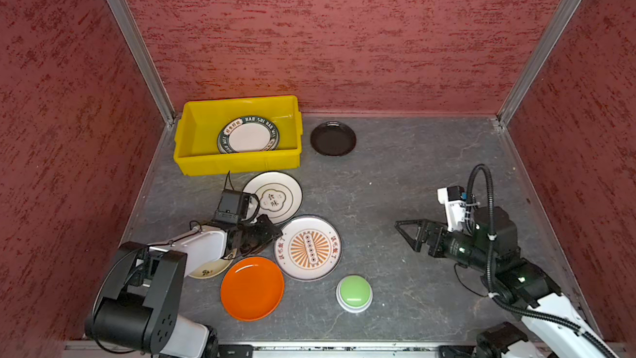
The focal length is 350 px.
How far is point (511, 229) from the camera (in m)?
0.582
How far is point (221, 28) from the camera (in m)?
1.021
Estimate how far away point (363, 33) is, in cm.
102.5
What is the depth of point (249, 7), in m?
0.965
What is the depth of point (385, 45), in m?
1.061
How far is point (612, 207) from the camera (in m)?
0.819
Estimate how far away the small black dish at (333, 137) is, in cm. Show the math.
Real size ≈ 12.4 cm
Edge pixels: (333, 119), (333, 155)
Size in the image = 155 − 119 = 36 px
Distance = focal length × real size / size in the image = 350 × 12.4 / 36 = 120.6 cm
